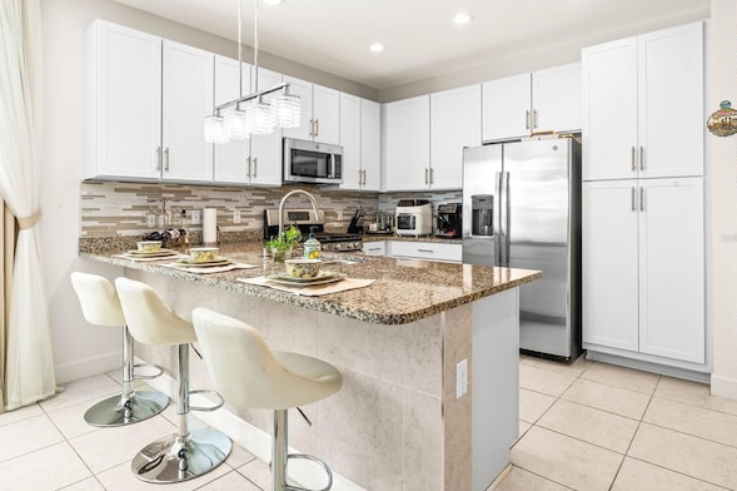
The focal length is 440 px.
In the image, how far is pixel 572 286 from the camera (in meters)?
3.45

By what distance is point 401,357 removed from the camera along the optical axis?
156 centimetres

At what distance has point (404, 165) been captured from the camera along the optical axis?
4844mm

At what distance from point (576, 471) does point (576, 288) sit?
1792mm

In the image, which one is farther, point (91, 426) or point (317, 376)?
point (91, 426)

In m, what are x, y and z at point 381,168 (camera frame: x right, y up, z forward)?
(0.14, 0.88, 5.04)

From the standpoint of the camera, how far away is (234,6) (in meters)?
3.24

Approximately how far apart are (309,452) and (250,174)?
240 centimetres

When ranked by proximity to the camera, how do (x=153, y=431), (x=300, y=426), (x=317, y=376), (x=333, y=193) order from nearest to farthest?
(x=317, y=376) < (x=300, y=426) < (x=153, y=431) < (x=333, y=193)

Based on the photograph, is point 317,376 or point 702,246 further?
point 702,246

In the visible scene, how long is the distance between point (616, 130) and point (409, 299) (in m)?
2.76

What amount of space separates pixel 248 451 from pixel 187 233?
196 cm

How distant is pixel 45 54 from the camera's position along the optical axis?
9.45 feet

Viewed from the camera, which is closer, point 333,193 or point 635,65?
point 635,65

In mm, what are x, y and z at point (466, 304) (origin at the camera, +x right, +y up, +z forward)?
(344, -209, 1564)

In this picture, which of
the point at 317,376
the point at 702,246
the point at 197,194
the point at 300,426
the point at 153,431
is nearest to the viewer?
the point at 317,376

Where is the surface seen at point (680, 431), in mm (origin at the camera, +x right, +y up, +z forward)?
(1660, -990, 2381)

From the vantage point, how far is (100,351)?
10.6 feet

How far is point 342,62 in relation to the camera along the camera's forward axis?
4.45 meters

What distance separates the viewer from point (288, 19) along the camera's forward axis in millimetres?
3440

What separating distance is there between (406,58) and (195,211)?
250 cm

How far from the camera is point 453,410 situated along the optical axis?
1511mm

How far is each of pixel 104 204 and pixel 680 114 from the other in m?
4.11
